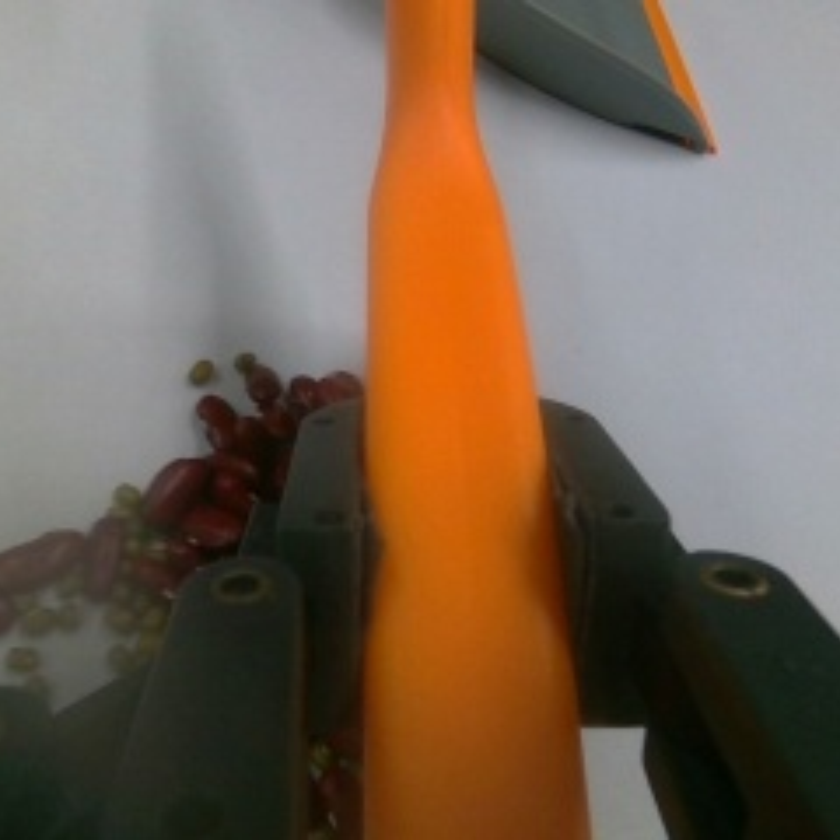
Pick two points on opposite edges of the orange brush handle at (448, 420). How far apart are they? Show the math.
Physical span ≈ 2.1 cm
Endpoints: (365, 420), (540, 420)
Apparent span = 540 - 365 = 175 px
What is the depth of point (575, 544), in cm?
7.8
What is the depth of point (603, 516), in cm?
7.5
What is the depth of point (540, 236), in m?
0.226
